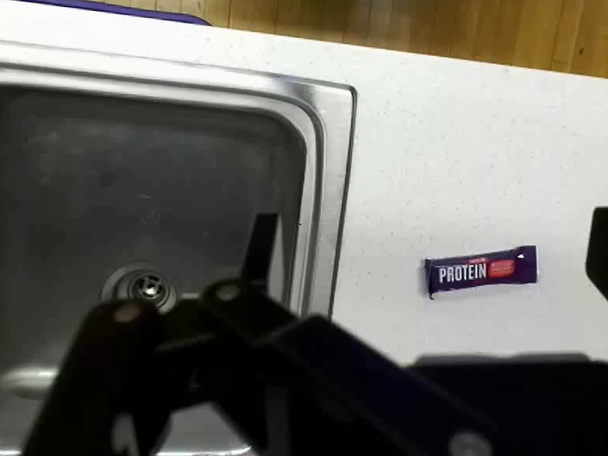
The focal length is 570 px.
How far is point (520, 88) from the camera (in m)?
0.650
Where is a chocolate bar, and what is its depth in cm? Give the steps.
Location: (483, 271)
Opposite edges: (424, 279), (536, 263)
Size in the image = √((536 − 424)² + (279 − 263)²) = 113 px
True size ≈ 14.0 cm
Depth = focal length × true size ÷ size in the image = 570 × 14.0 ÷ 113 = 70.6 cm
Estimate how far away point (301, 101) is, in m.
0.613
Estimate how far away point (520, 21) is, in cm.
152.2
